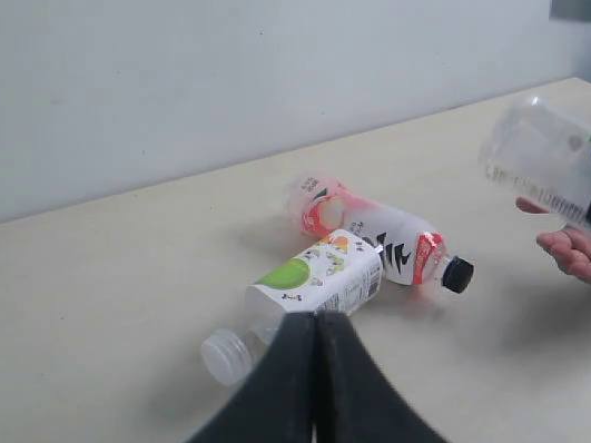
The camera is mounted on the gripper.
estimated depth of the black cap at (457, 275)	49.5 cm
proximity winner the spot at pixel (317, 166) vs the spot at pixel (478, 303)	the spot at pixel (478, 303)
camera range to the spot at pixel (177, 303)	51.5 cm
